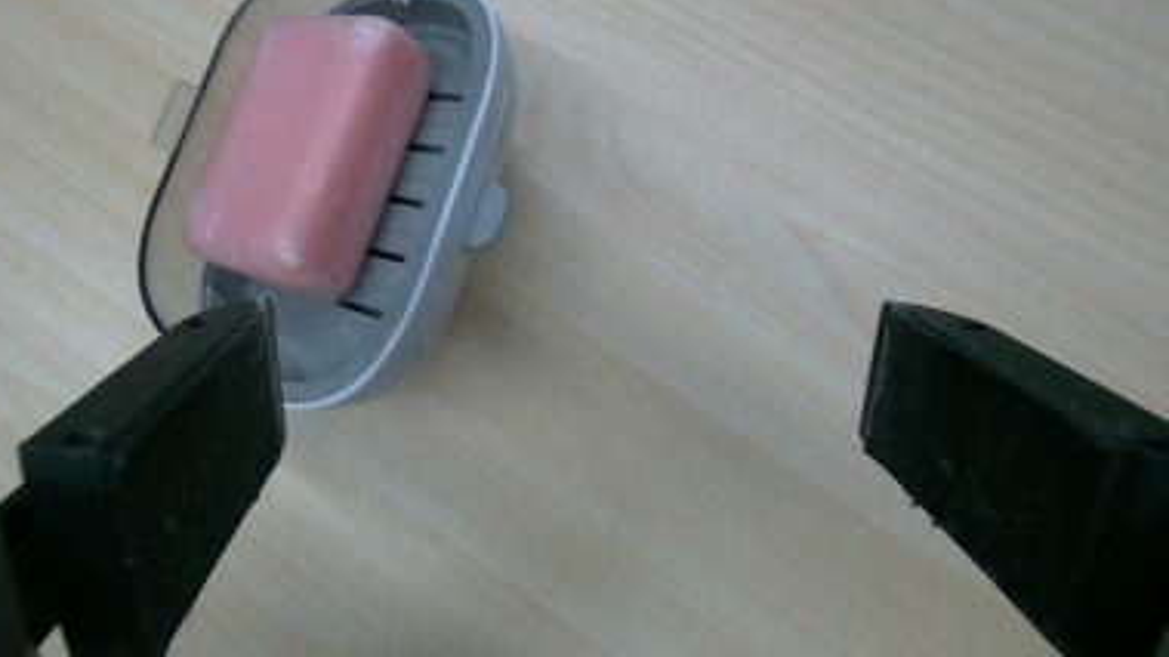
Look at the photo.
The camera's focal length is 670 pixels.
Would the pink bar @ (291, 198) go between two walls 4 inches apart? Write 1 for yes and 0 for no.
Answer:
1
distance from camera to the pink bar @ (291, 198) in inches?
Answer:
6.8 inches
If you measured the pink bar @ (291, 198) with a tape, what would you get along its longest side in inches?
Answer:
3.0 inches
